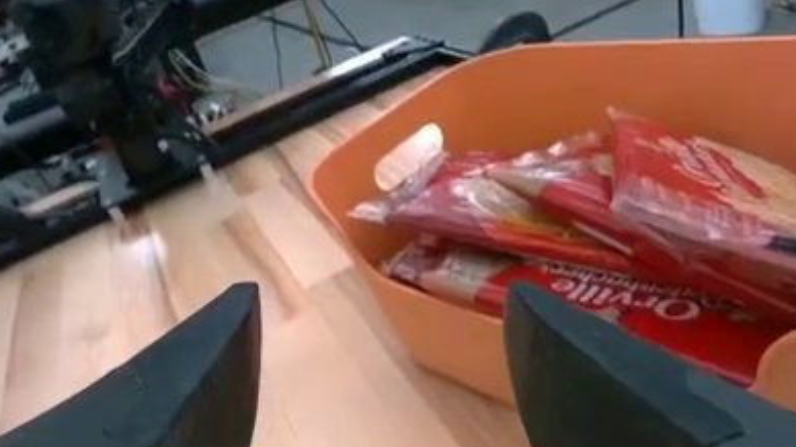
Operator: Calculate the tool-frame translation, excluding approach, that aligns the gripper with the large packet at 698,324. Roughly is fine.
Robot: Right by 12 cm and down by 7 cm
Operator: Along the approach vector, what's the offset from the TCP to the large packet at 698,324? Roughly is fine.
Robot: 11 cm
